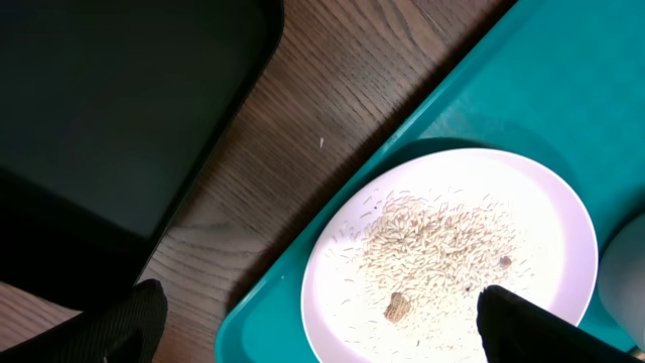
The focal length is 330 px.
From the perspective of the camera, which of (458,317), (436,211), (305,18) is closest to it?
(305,18)

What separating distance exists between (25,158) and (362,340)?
23.4 centimetres

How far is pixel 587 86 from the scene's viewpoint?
0.623 ft

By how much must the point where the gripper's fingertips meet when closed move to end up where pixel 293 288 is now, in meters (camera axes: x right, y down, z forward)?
(-0.019, 0.036, 0.118)

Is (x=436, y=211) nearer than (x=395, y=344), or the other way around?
(x=436, y=211)

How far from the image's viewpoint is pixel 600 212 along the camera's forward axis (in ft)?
0.70

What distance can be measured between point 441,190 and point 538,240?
0.08 metres

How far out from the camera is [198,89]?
0.583 feet

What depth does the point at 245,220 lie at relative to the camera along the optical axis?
0.662 ft

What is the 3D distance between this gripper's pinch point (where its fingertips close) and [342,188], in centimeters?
10.9

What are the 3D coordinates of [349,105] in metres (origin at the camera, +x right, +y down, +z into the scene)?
(0.014, -0.044, 0.186)

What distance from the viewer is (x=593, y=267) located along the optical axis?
0.667ft

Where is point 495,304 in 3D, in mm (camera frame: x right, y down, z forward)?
(46, 32, 87)

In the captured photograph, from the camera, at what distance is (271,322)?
0.722 feet

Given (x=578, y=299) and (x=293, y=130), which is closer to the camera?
(x=293, y=130)

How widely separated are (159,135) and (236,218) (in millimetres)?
64

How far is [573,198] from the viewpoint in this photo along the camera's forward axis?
0.620 feet

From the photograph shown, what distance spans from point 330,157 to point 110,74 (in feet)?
0.42

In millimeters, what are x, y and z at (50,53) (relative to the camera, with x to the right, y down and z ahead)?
(-141, -66, 167)

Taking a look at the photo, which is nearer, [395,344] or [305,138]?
[305,138]

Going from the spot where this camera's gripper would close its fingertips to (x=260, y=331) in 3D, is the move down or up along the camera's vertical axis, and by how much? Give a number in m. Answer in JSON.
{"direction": "down", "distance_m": 0.067}

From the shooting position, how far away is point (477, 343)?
233mm

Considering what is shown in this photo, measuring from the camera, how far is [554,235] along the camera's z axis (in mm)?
209

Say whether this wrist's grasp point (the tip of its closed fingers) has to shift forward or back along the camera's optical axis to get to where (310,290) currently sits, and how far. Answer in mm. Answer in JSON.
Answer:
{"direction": "forward", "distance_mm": 106}

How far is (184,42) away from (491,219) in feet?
0.67

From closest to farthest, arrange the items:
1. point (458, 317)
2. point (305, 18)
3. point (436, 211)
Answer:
point (305, 18) < point (436, 211) < point (458, 317)

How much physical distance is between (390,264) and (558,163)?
0.12 metres
